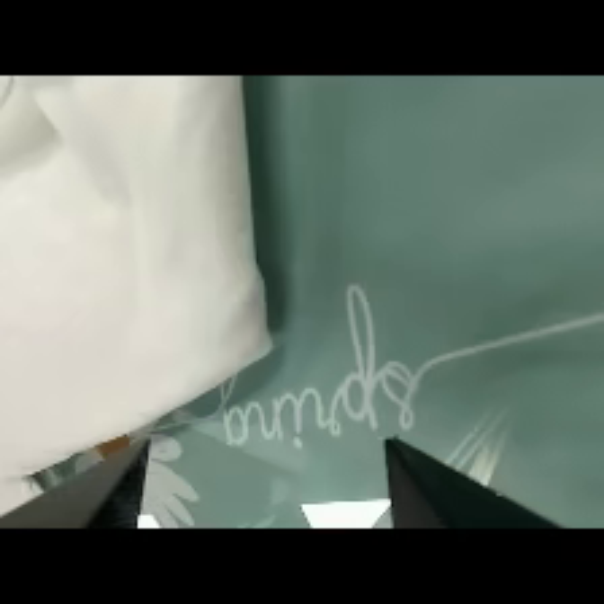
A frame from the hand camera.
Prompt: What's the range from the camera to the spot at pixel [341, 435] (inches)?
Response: 8.5

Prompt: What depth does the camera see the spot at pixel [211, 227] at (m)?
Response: 0.195

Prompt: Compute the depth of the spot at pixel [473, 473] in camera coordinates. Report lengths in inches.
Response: 7.3

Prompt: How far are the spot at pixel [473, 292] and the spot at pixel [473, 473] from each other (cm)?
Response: 5.8

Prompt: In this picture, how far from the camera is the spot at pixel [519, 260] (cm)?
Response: 15.1

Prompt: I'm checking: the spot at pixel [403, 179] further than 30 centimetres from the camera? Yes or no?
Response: No.

